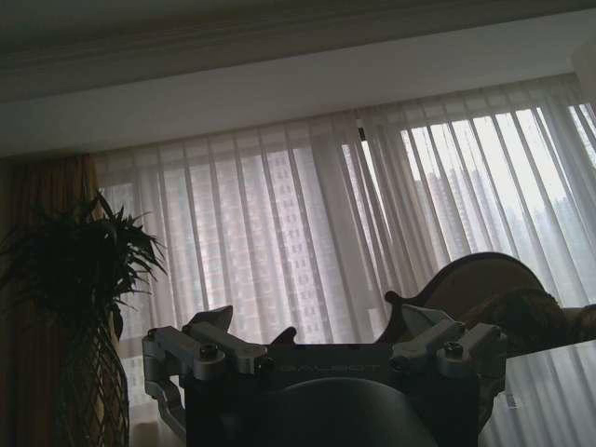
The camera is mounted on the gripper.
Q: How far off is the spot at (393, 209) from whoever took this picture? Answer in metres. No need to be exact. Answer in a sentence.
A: The spot at (393, 209) lies at roughly 2.6 metres from the camera.
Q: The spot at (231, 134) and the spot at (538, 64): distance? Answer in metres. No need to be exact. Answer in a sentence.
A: As the crow flies, the spot at (231, 134) to the spot at (538, 64) is 2.2 metres.
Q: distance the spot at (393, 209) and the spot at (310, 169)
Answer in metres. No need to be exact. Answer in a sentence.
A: The estimated distance from the spot at (310, 169) to the spot at (393, 209) is 0.7 metres.
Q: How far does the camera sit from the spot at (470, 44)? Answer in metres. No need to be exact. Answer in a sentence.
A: The spot at (470, 44) sits 2.1 metres from the camera.
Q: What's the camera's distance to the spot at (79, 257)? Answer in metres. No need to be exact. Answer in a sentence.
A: The distance from the camera to the spot at (79, 257) is 1.6 metres.
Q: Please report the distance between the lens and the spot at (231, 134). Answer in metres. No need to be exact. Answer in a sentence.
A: In camera coordinates, the spot at (231, 134) has a depth of 2.7 metres.
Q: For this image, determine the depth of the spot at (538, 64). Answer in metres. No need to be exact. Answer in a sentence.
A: The spot at (538, 64) lies at roughly 2.5 metres from the camera.
